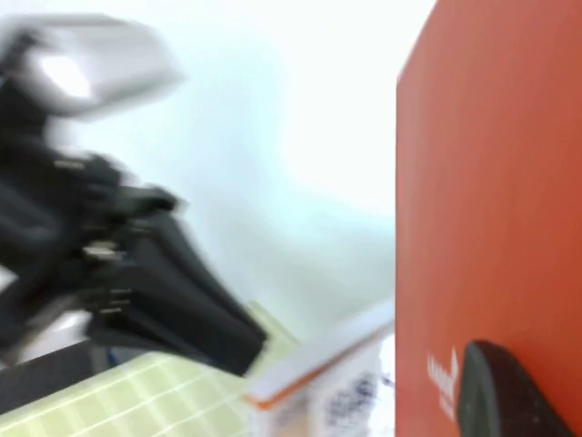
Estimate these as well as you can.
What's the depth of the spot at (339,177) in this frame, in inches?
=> ~23.3 in
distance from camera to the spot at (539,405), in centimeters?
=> ~8.4 cm
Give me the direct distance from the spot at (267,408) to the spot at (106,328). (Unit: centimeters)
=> ~11.2 cm
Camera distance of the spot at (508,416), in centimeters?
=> ~8.1 cm
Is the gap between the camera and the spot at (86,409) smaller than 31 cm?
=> no
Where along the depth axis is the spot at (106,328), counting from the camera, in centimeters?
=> ~26.8 cm
